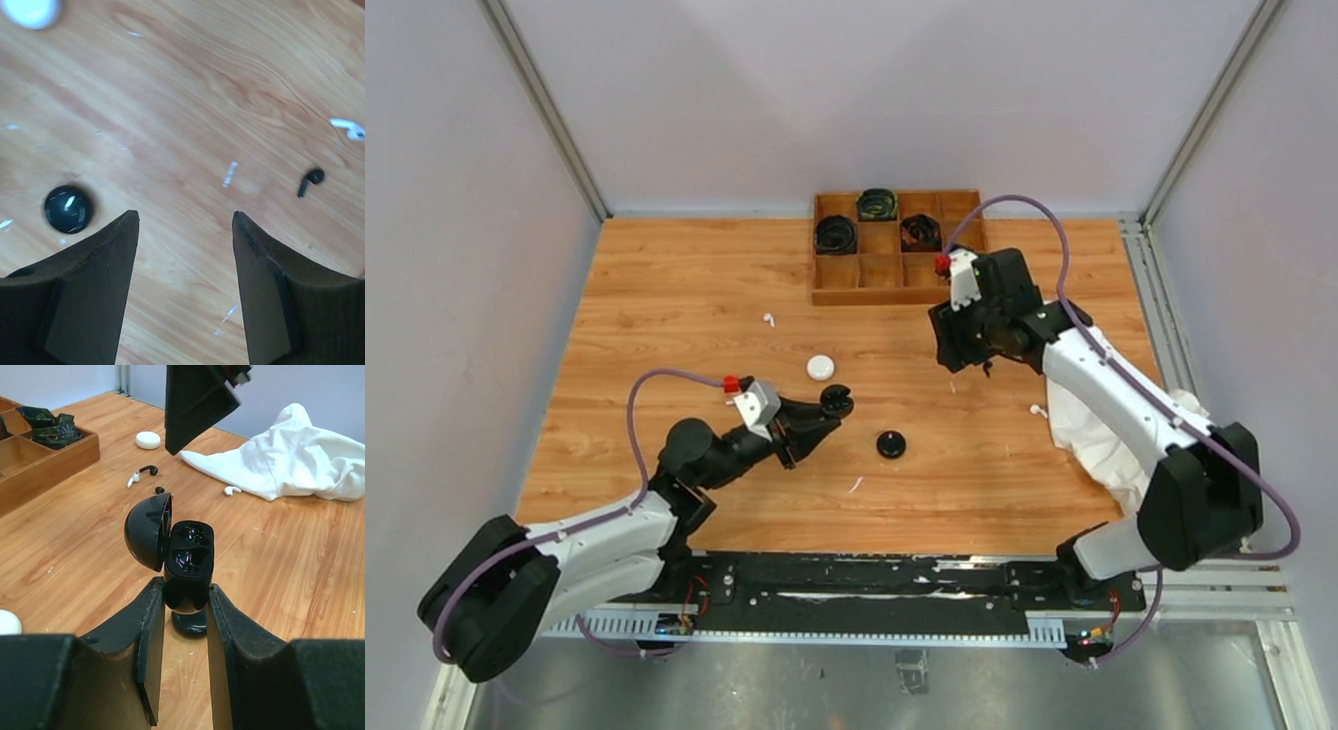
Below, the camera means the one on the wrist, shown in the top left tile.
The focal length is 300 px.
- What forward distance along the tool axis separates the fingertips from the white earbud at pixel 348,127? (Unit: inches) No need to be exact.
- Around 5 inches.
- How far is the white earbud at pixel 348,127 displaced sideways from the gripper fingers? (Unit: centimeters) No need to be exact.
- 14 centimeters right.
